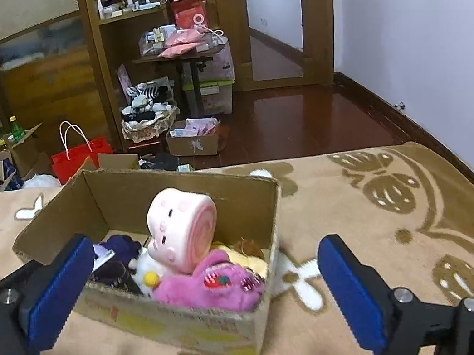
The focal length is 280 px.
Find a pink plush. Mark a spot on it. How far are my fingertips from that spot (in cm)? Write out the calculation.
Where the fingertips would meet: pixel (208, 235), depth ≈ 12.9 cm
Pink plush: pixel (180, 220), depth ≈ 24.4 cm
Forward = object depth - fingertip depth = 24.4 - 12.9 = 11.5 cm
Right of the fingertips ≈ -2.4 cm
Down from the fingertips ≈ 1.9 cm
Total distance = √(forward² + right² + down²) = √(11.5² + (-2.4)² + 1.9²) = 11.9 cm
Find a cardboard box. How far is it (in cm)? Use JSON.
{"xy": [97, 203], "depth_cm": 35.5}
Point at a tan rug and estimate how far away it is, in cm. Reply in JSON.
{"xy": [407, 213], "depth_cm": 31.1}
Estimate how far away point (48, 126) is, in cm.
142.7
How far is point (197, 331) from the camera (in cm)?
18.3
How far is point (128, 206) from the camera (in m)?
0.34
